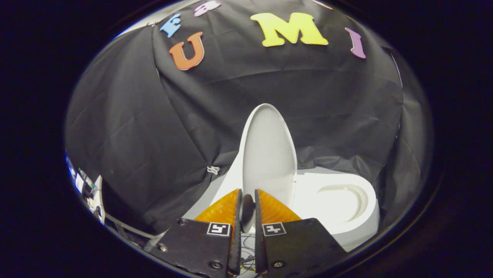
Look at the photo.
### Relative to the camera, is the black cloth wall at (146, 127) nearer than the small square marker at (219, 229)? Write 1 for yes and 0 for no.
0

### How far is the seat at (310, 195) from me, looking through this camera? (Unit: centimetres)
about 45.7 centimetres

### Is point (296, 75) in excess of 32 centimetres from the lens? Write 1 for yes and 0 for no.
1

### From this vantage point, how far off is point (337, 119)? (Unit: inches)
about 31.5 inches

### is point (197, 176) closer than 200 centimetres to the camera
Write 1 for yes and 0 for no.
1

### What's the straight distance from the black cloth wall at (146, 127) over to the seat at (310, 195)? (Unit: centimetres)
about 126.3 centimetres

